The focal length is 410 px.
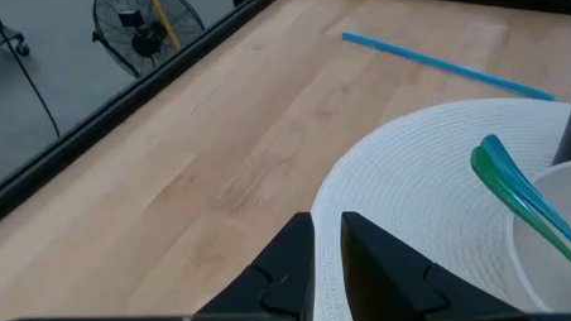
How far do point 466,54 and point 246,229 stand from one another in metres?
0.34

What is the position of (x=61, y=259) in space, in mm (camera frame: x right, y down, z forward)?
(-175, 78, 319)

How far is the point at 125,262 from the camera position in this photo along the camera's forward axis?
31.2 centimetres

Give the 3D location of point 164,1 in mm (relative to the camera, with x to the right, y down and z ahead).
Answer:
(-478, -629, 1608)

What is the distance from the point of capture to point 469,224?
1.004ft

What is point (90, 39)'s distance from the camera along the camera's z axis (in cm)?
257.7

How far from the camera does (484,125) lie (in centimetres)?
38.1

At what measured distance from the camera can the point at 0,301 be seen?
297 mm

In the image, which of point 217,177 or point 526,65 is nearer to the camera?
point 217,177

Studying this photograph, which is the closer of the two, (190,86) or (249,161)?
(249,161)

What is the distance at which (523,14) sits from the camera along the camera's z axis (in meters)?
0.54

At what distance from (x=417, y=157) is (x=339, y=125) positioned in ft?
0.28

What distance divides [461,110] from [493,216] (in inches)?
5.14

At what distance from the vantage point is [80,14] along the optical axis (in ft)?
9.55

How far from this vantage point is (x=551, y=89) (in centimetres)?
41.9

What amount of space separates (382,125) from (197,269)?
216 millimetres

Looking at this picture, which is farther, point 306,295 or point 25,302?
point 25,302

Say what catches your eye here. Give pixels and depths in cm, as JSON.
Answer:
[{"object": "thin blue stick", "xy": [446, 66], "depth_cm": 46.4}]
